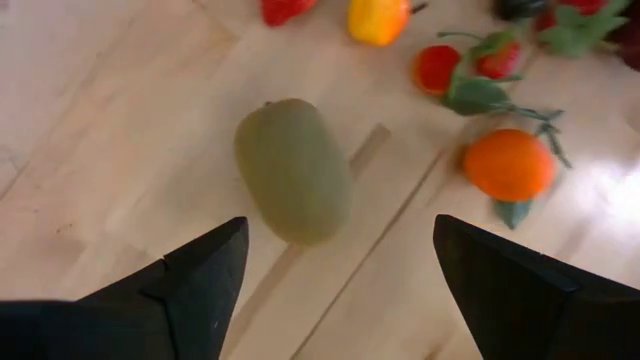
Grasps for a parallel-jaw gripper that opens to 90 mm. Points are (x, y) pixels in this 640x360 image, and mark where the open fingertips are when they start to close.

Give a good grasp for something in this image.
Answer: [[480, 213], [496, 112]]

